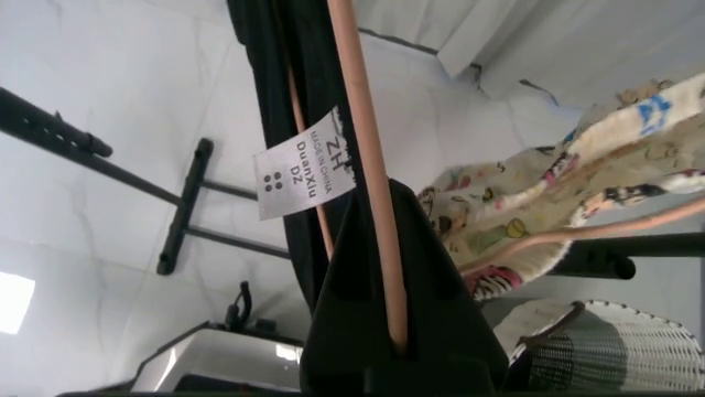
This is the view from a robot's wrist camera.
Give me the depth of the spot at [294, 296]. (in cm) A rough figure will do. It's 105 cm away.
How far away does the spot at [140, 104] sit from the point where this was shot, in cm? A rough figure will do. That's 109 cm.
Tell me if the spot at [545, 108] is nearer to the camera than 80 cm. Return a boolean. False
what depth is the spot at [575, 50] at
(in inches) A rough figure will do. Close to 39 in.
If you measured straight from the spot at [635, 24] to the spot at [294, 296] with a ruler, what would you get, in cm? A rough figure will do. Roughly 113 cm in a straight line.
